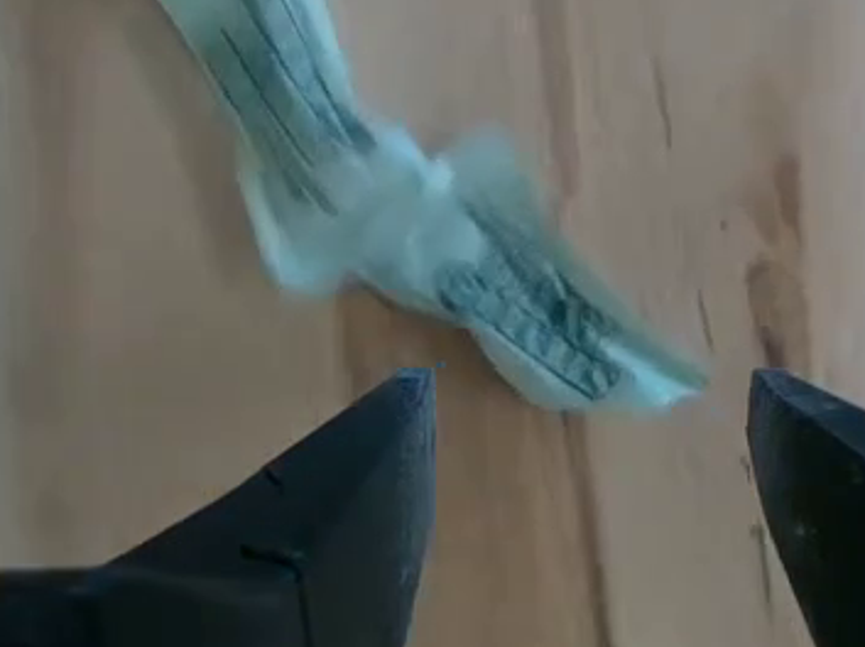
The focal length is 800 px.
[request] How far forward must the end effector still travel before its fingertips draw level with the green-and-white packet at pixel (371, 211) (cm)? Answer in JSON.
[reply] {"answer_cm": 2.6}
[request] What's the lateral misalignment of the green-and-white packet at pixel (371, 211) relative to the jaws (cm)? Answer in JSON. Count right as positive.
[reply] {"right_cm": -3.5}
